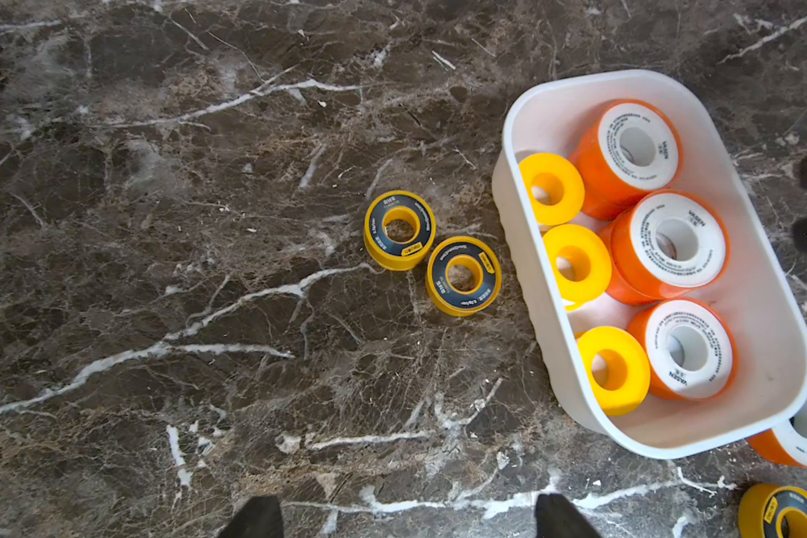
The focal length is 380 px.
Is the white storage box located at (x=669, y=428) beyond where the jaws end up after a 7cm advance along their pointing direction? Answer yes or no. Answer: yes
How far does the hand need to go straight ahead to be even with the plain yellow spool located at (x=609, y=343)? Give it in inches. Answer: 7in
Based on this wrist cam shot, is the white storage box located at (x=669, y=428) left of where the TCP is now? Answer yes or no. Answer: no
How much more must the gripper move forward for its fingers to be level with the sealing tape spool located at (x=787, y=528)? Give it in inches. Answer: 4in
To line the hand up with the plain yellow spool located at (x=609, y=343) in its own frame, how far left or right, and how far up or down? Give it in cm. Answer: right: 15cm / down: 6cm
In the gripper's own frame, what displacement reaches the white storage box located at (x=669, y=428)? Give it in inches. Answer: right: 7in / down: 4in / forward: 5in
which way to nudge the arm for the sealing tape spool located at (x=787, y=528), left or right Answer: right
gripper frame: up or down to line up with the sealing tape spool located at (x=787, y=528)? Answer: down
